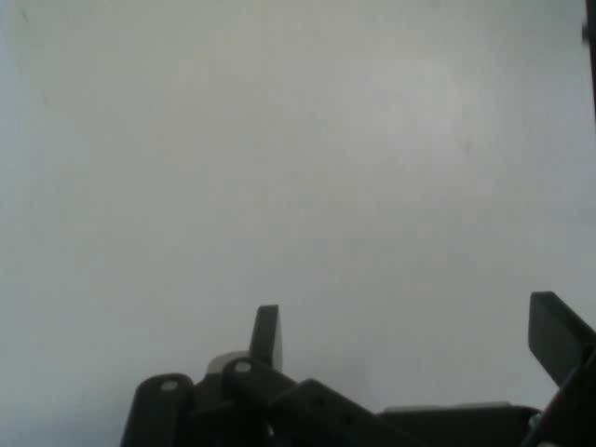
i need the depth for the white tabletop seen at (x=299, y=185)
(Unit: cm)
Roughly 32.4 centimeters from the viewpoint.
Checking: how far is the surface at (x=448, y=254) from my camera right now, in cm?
I'd estimate 32.9 centimeters.
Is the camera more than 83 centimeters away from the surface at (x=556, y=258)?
no
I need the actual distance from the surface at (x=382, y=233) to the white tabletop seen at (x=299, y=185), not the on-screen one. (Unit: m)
About 0.055 meters apart.
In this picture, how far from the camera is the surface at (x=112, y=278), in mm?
Approximately 313 millimeters.
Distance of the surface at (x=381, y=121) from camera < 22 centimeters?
no
